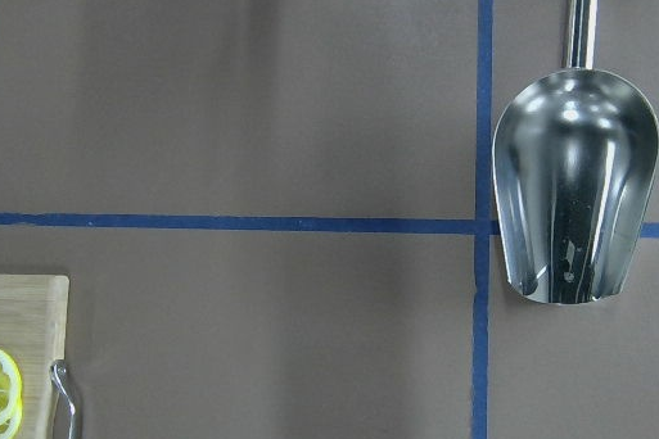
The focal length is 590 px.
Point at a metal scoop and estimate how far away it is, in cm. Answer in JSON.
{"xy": [577, 136], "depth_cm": 36.5}
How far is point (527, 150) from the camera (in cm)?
37.2
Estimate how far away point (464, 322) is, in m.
0.398
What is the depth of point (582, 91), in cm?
35.9
